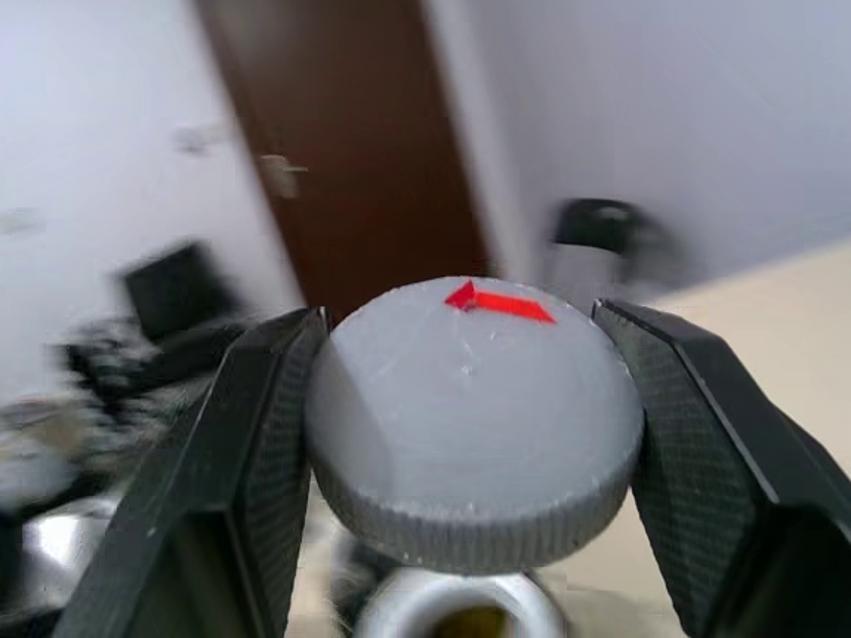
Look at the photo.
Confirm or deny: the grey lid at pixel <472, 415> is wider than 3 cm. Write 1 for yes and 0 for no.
1
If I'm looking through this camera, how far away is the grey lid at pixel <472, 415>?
approx. 78 mm
